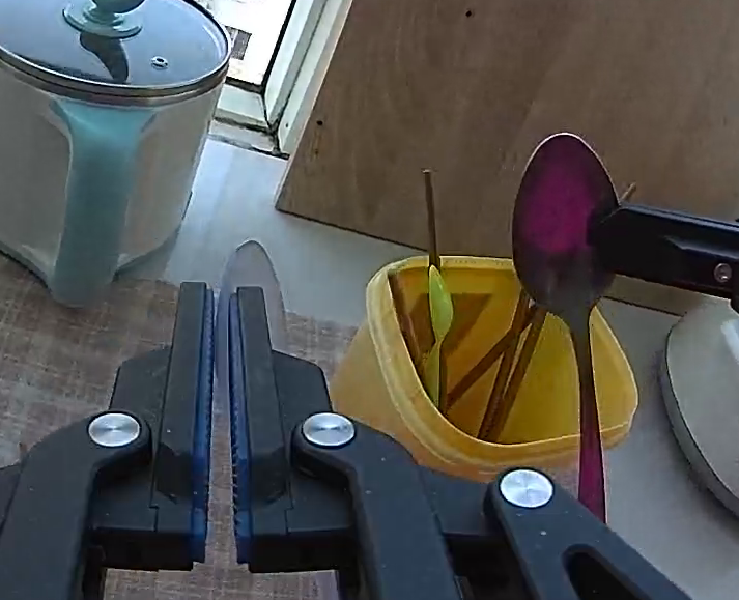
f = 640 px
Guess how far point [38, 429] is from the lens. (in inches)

about 12.1 inches

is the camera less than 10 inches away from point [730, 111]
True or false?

false

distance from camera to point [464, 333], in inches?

about 14.9 inches

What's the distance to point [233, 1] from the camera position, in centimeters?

about 53.4 centimeters

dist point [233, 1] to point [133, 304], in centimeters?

about 31.5 centimeters

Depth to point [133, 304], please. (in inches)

about 15.5 inches

